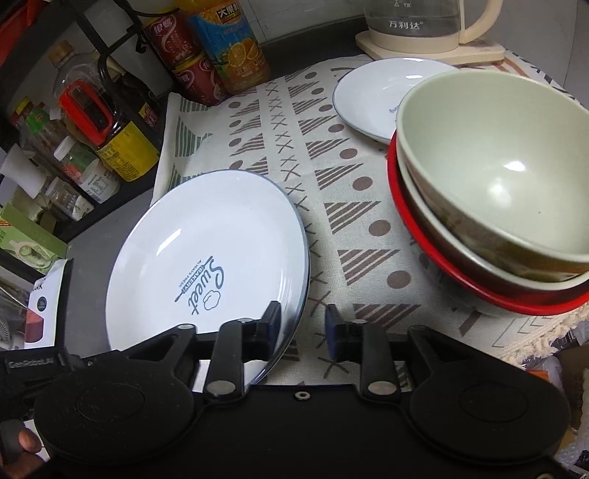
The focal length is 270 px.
Camera-to-pixel (439, 51) range? Answer in cm. No need to be exact.
27

Roughly how much farther back than pixel (288, 202) is pixel (205, 168)? Answer in cm. No need to be exact.
13

Please report the distance between the lens and pixel (192, 260). Answer in cm. No need to be exact.
21

Depth estimate for pixel (430, 364), please. Answer in cm. No need to be exact.
6

So which is further, pixel (258, 117) or pixel (364, 158)?
pixel (258, 117)

how far away is pixel (439, 51) from pixel (364, 158)
Answer in cm. No need to be exact.
22

need distance pixel (205, 168) to pixel (258, 117)
Answer in cm. No need to be exact.
10

